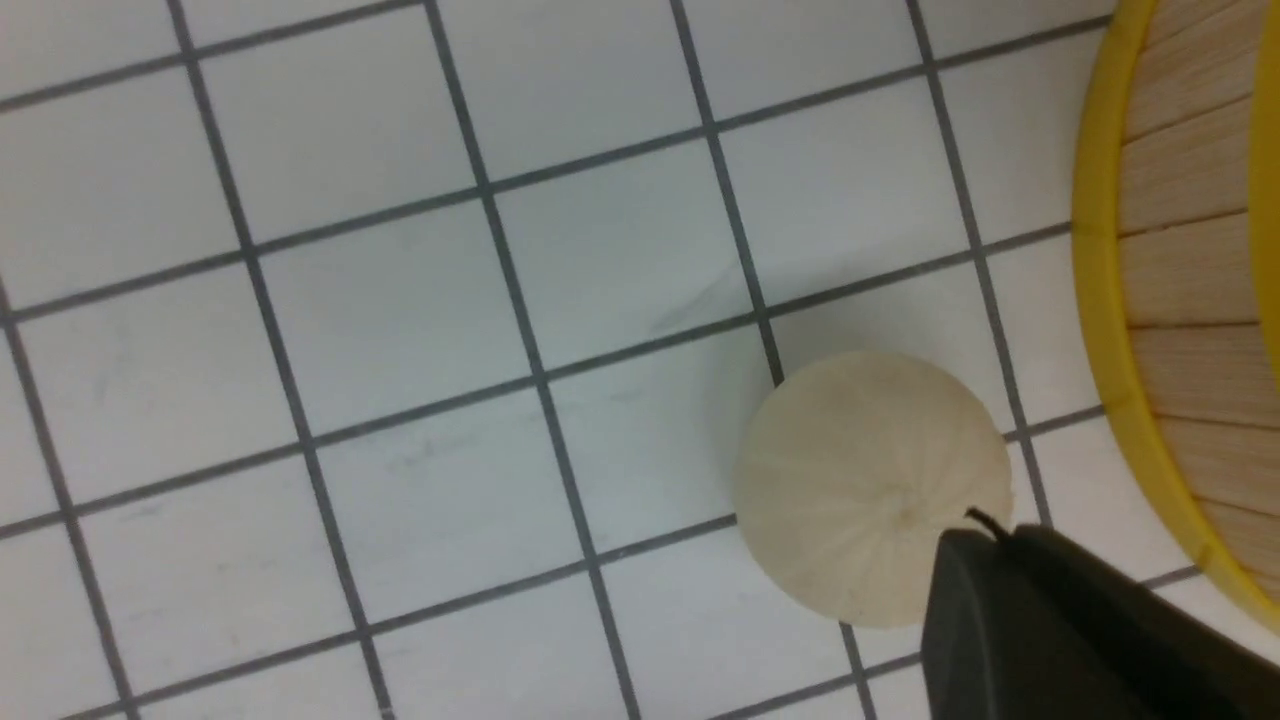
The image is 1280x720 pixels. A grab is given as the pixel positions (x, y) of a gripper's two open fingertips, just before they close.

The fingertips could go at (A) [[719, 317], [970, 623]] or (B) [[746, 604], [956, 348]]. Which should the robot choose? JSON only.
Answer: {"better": "B", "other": "slips"}

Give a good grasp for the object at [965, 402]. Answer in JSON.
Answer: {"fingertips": [[767, 645], [927, 309]]}

